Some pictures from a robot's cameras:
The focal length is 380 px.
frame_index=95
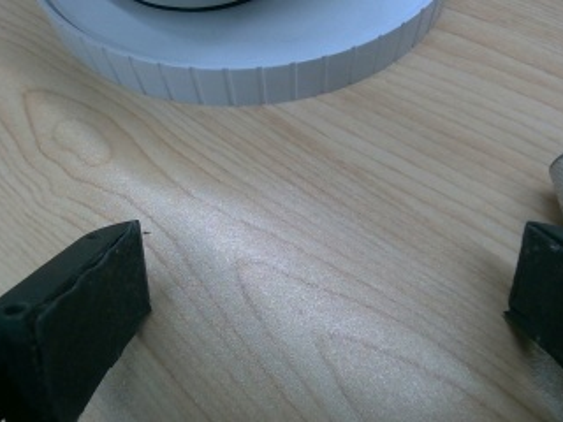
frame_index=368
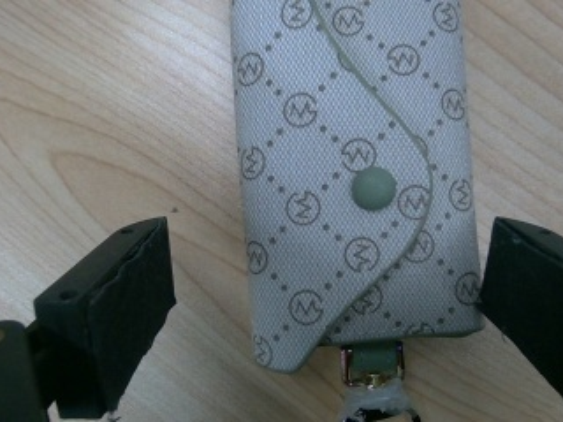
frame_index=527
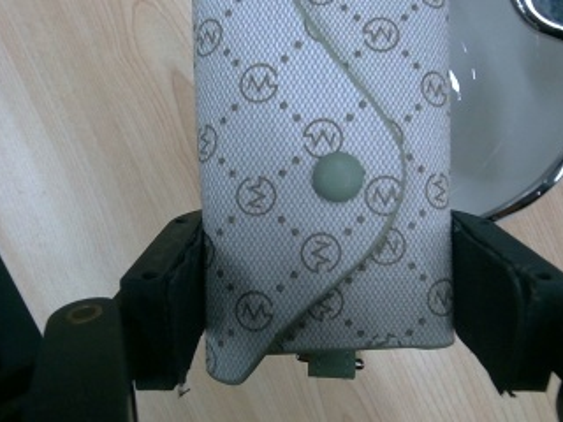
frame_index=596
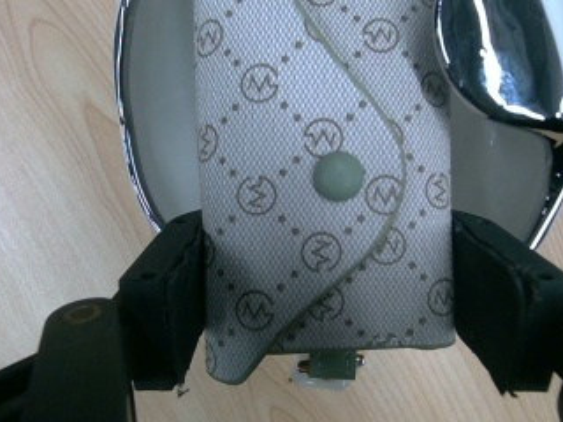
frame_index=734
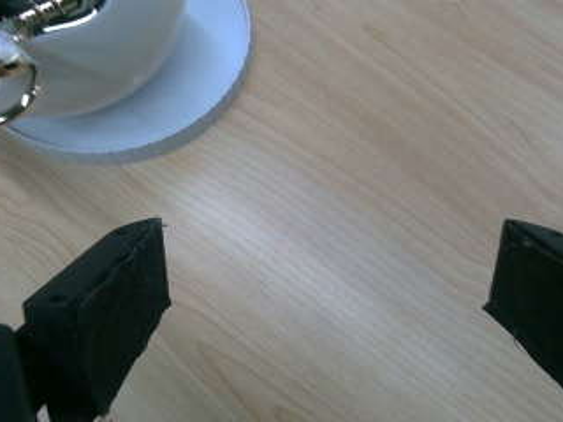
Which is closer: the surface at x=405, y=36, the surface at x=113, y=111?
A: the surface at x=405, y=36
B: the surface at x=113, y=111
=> B: the surface at x=113, y=111
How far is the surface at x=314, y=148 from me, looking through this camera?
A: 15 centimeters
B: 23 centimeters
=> B: 23 centimeters
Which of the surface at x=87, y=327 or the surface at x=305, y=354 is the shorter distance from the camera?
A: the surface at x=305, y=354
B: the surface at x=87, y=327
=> B: the surface at x=87, y=327
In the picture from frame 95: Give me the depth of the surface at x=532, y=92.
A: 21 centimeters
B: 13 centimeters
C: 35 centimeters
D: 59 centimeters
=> B: 13 centimeters
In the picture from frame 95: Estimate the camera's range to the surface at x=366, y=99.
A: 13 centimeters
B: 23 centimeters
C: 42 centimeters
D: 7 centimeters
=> A: 13 centimeters
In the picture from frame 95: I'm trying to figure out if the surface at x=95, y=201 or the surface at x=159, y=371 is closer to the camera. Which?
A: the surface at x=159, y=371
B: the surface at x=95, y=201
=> A: the surface at x=159, y=371
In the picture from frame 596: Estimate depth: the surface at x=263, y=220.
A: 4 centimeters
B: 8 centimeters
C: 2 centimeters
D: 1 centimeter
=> B: 8 centimeters
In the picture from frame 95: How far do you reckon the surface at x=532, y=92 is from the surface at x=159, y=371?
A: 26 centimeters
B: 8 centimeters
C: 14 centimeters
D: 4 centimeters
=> C: 14 centimeters
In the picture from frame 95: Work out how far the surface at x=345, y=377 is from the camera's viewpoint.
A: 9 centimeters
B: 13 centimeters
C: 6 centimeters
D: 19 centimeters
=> A: 9 centimeters
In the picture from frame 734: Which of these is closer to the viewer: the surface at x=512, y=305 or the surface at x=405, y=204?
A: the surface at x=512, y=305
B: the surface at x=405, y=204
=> A: the surface at x=512, y=305
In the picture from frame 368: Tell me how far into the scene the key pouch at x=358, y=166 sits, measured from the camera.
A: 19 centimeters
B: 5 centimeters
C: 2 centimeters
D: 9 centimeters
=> D: 9 centimeters
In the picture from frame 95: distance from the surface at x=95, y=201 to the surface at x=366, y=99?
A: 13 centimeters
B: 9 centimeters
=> B: 9 centimeters
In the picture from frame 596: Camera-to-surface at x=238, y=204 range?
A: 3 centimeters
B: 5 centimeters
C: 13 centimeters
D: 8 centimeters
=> D: 8 centimeters
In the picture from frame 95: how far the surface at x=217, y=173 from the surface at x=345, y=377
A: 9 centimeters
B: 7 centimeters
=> B: 7 centimeters
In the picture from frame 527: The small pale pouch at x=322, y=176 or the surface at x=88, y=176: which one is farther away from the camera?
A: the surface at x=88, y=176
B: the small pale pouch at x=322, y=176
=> A: the surface at x=88, y=176
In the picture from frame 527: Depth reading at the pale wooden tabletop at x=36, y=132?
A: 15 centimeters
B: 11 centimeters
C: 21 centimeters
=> C: 21 centimeters
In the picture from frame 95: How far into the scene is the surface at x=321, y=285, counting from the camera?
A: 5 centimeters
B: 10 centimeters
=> B: 10 centimeters
